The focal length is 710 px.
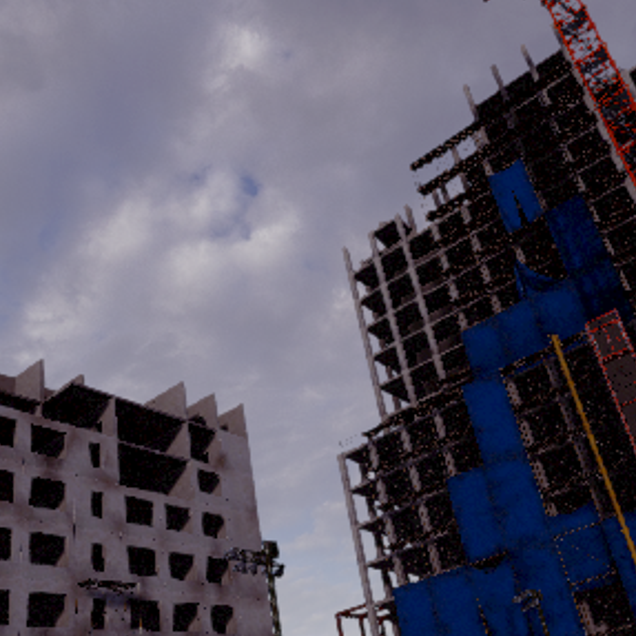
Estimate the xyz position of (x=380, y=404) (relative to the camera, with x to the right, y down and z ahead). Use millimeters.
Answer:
(7042, 10162, 78941)

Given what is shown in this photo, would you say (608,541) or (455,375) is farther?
(455,375)

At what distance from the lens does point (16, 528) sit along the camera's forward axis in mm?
45450

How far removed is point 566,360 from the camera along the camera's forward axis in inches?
2540

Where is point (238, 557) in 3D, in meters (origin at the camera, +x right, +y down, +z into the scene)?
(-3.30, 10.07, 28.51)

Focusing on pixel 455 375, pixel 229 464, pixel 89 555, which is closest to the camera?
pixel 89 555

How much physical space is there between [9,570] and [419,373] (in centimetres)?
4819

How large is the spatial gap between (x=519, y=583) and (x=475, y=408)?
16.2 m

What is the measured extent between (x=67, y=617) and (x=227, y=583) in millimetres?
16827

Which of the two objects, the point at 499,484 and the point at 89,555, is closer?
the point at 89,555

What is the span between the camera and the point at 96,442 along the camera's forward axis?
2140 inches

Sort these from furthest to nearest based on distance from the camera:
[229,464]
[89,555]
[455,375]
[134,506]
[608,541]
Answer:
[455,375] > [229,464] > [134,506] > [608,541] > [89,555]

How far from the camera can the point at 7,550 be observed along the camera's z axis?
49.8 m

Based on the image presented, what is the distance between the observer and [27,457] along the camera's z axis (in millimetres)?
48854

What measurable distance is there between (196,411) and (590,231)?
1652 inches

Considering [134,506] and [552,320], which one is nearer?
[134,506]

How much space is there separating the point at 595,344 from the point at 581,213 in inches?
632

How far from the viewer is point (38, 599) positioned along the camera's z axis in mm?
47508

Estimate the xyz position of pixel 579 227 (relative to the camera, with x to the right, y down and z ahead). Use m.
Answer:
(25.42, -8.31, 69.93)

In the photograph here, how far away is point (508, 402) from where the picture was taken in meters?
63.1

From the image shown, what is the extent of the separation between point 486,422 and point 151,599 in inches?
1284

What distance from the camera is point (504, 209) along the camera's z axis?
250 ft

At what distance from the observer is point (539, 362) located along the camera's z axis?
6707 cm
